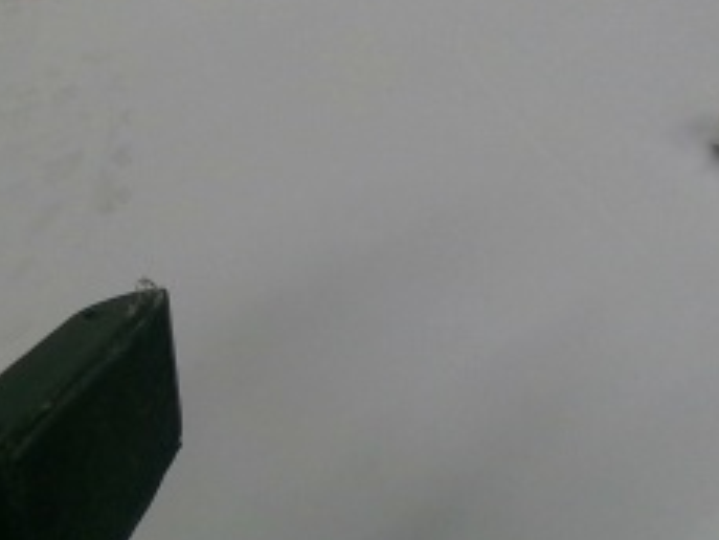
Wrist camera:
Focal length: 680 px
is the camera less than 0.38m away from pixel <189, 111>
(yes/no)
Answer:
Yes.
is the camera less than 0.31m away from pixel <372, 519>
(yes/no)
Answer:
Yes.
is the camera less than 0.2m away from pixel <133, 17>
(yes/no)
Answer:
No.
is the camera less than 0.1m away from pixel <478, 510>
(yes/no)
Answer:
No.
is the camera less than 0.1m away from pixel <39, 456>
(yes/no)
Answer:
Yes.
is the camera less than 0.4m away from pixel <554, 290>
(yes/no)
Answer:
Yes.
